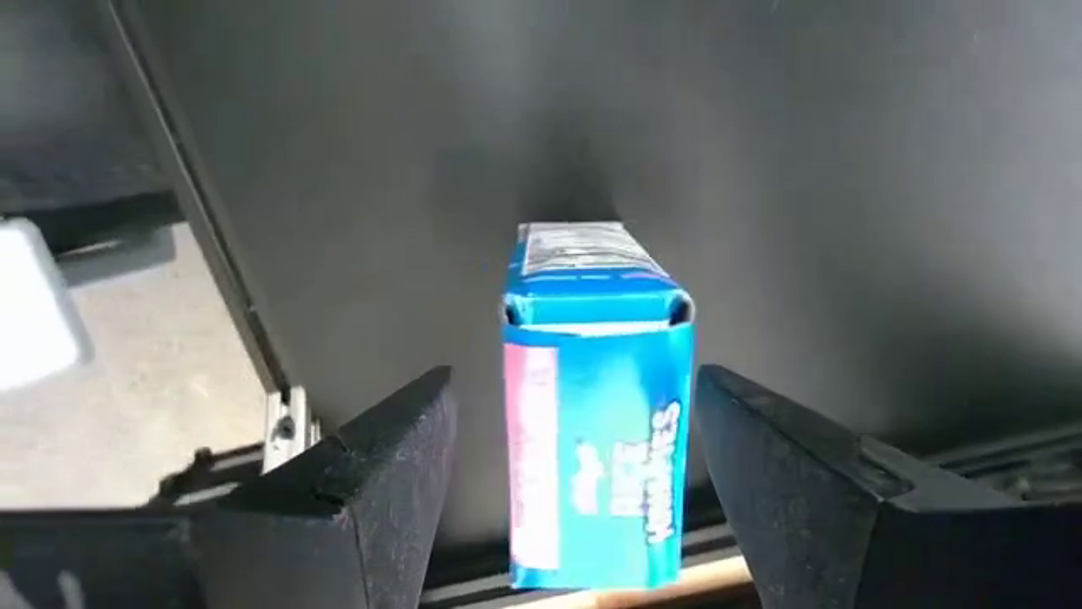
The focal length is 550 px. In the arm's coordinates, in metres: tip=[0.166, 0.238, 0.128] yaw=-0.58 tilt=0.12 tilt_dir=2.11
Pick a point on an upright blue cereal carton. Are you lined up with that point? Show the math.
Upright blue cereal carton: at (599, 422)
Spot straight below the gripper: (592, 388)
Error right in the image: about 0.001 m
Error up in the image: about -0.007 m
Image right, in the arm's axes = (cos(yaw), sin(yaw)) = (cos(-0.58), sin(-0.58)) = (0.836, -0.548)
Image up, in the arm's axes = (-sin(yaw), cos(yaw)) = (0.548, 0.836)
Move = error right * image right + error up * image up = 0.001 * (0.836, -0.548) + (-0.007) * (0.548, 0.836) = (-0.003, -0.006) m
New position = tip + move = (0.166, 0.238) + (-0.003, -0.006) = (0.163, 0.232) m
Length of the move = sqrt((-0.003)^2 + (-0.006)^2) = 0.007 m
Lined up (within 0.02 m)? 0.007 < 0.02, so yes
